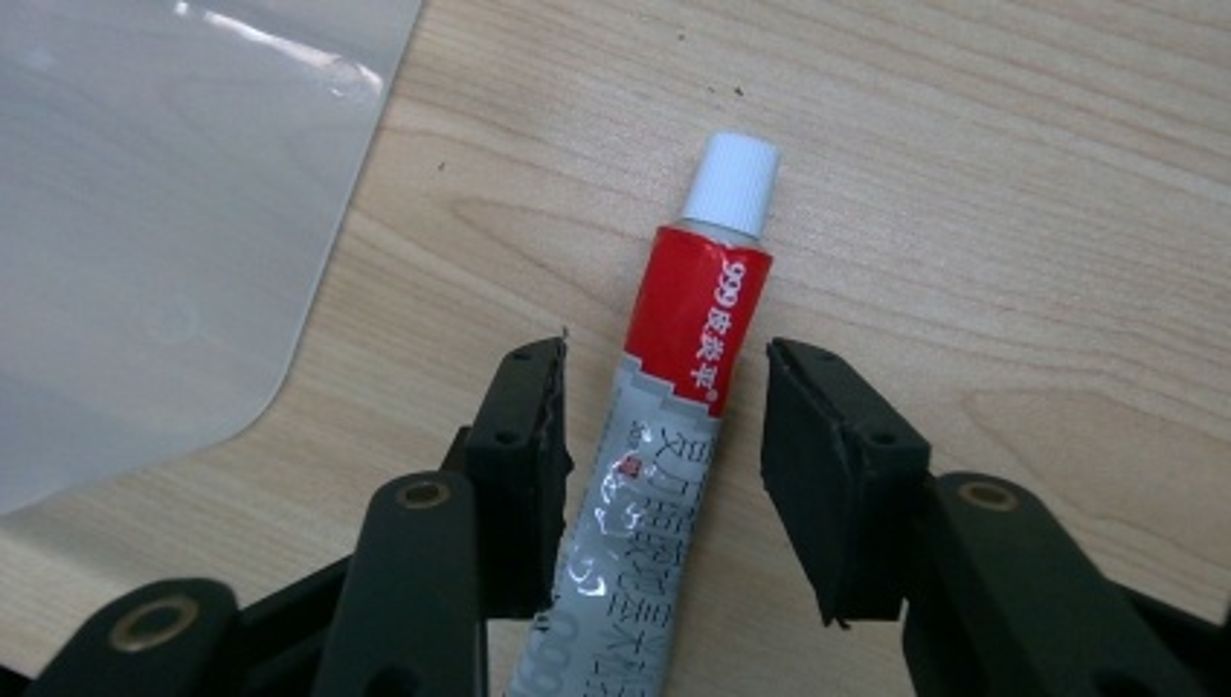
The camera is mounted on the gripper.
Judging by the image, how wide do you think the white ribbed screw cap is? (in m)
0.014 metres.
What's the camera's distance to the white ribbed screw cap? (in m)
0.112 metres.
